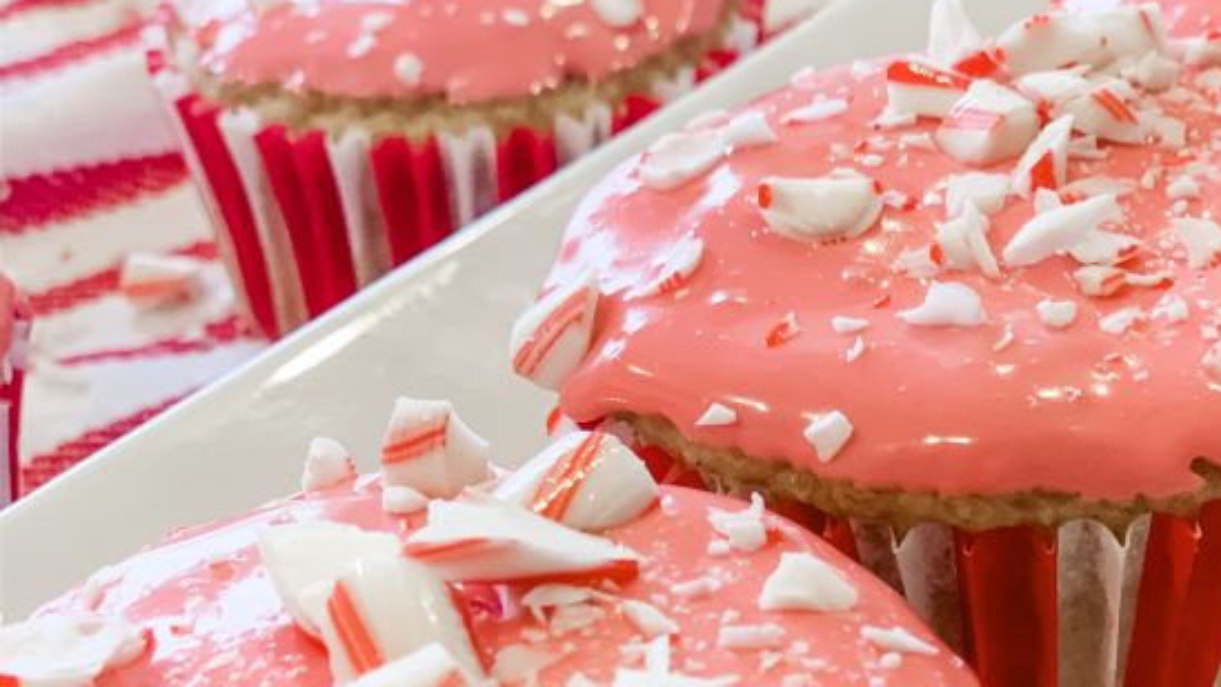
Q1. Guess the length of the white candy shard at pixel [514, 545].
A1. I'd say 0.015 meters.

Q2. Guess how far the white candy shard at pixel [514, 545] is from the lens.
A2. Looks like 0.248 meters.

